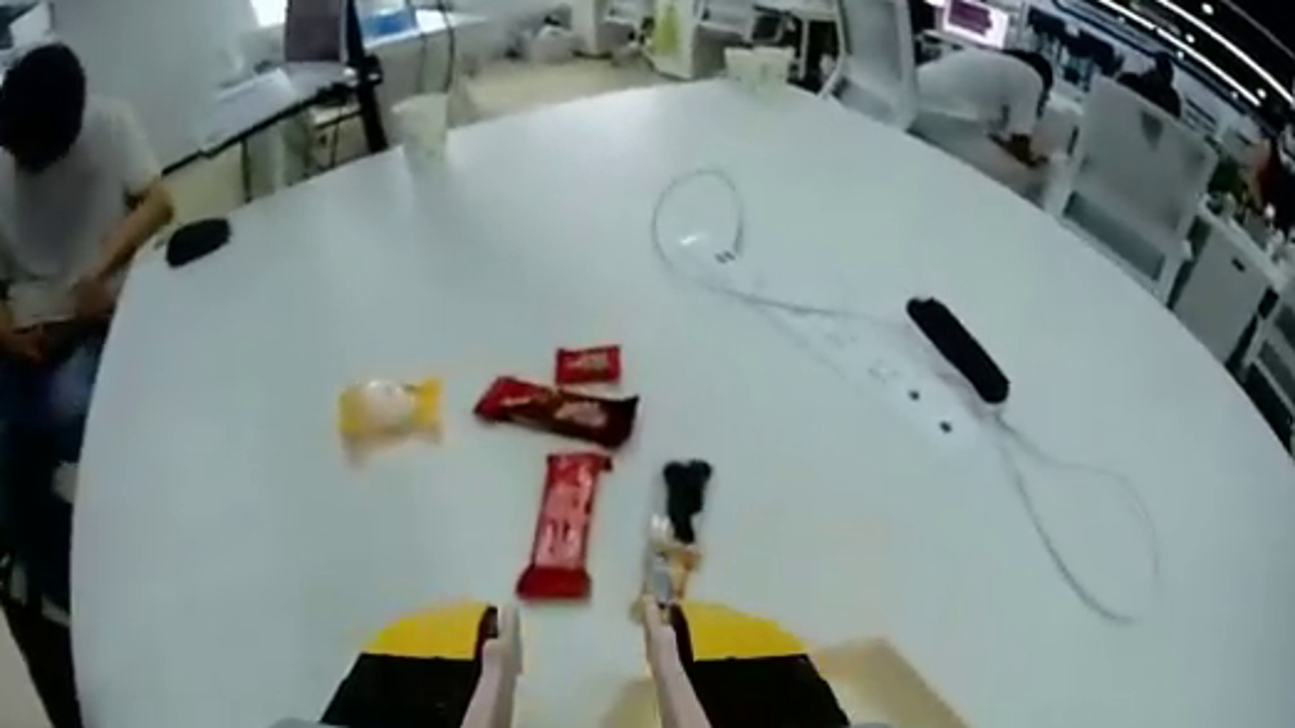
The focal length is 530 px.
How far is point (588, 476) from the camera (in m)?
0.272
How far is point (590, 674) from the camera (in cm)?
20.9
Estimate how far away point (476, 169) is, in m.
0.596
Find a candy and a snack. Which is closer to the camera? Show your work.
Candy: at (580, 367), depth ≈ 33.6 cm
Snack: at (580, 417), depth ≈ 30.3 cm
Compare the depths: 30.3 < 33.6
Closer: snack
